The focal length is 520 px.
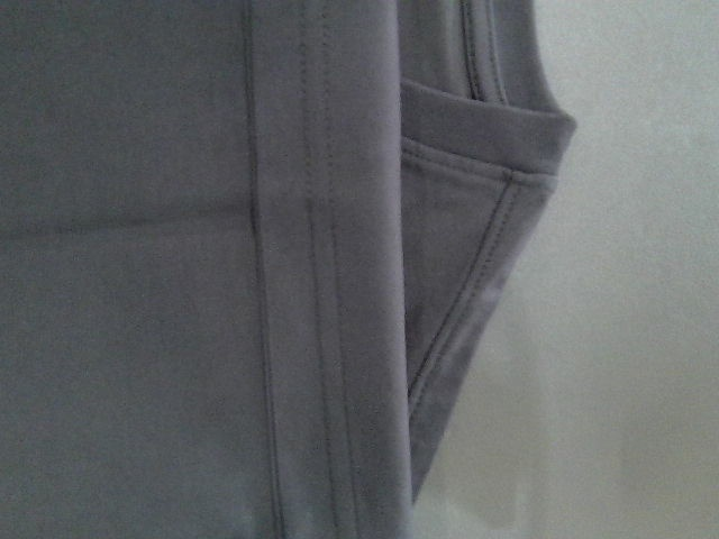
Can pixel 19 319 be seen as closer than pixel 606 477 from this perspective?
Yes

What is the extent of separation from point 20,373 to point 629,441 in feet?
0.60

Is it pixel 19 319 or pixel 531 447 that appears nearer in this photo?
pixel 19 319

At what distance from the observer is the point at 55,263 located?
140 mm

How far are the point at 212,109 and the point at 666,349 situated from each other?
160 millimetres

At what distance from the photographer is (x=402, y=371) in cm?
15.0

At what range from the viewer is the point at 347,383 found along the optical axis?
0.15m

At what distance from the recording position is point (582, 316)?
164mm

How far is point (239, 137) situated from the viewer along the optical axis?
0.14 metres

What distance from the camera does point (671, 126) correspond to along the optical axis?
16.7cm

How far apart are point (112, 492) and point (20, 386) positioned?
0.04 m

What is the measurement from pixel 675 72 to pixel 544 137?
54mm

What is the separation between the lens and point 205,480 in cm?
14.7

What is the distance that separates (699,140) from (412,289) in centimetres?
10.7

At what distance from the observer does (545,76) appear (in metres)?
0.16

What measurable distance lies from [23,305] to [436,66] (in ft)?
0.44

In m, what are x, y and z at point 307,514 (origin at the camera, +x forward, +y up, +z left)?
(0.150, -0.072, 0.016)

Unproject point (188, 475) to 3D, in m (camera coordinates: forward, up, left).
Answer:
(0.146, -0.059, 0.049)

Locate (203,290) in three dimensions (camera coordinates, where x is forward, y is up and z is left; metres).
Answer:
(0.145, -0.006, 0.044)

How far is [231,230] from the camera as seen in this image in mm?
146
